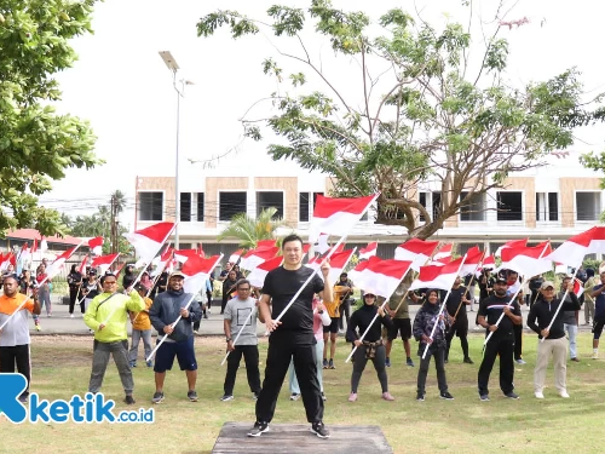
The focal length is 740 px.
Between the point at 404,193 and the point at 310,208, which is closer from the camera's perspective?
the point at 404,193

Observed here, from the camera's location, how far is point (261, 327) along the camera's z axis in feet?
67.8

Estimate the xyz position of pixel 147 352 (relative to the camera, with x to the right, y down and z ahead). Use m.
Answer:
(-3.01, 2.44, 14.32)

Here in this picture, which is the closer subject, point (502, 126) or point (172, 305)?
point (172, 305)

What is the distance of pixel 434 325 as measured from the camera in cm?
1105

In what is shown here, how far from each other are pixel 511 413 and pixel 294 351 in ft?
15.1

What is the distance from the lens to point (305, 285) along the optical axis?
6.84 metres

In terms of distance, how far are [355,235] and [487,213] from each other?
9.52 metres

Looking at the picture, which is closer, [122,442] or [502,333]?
[122,442]

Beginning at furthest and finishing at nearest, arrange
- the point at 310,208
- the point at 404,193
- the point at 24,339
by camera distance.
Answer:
1. the point at 310,208
2. the point at 404,193
3. the point at 24,339

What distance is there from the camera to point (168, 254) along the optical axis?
17.3 metres

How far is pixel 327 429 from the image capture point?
7.14 metres

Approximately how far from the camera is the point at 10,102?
35.3 feet

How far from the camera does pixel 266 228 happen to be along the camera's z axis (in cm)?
3364

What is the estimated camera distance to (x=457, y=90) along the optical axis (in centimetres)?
1358

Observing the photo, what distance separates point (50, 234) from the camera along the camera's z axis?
14792mm

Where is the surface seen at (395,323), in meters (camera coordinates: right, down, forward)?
(1.79, 1.87, 14.25)

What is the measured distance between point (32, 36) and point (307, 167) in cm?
605

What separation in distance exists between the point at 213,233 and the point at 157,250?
3975cm

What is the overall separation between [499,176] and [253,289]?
5719 mm

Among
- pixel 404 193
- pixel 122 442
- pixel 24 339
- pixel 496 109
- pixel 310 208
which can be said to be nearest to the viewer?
pixel 122 442

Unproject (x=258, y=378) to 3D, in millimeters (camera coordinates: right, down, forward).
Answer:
(-646, 2215, 10818)

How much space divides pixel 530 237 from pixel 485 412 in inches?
1647
